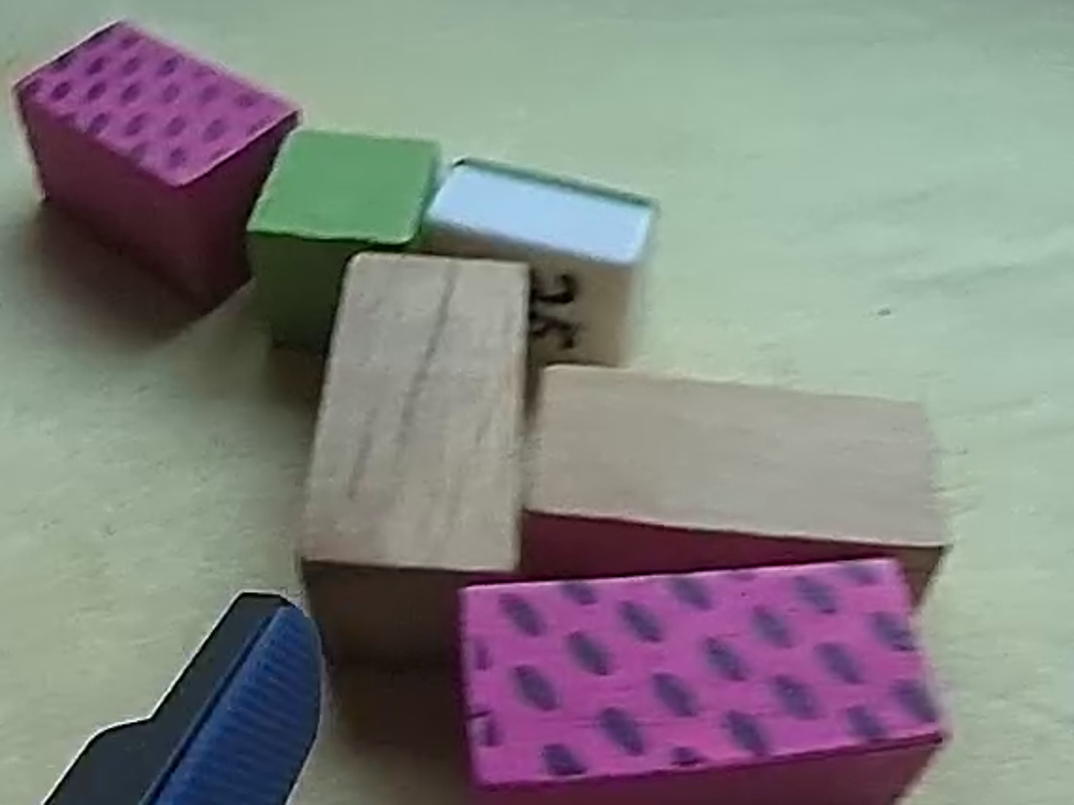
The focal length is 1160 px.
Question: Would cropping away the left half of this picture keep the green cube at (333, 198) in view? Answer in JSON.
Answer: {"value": "no"}

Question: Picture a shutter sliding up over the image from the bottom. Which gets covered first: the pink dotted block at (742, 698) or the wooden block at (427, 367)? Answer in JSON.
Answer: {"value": "the pink dotted block"}

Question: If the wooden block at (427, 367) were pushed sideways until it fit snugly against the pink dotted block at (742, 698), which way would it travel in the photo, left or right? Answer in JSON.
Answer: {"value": "right"}

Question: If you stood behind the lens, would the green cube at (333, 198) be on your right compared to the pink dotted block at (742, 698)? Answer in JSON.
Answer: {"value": "no"}

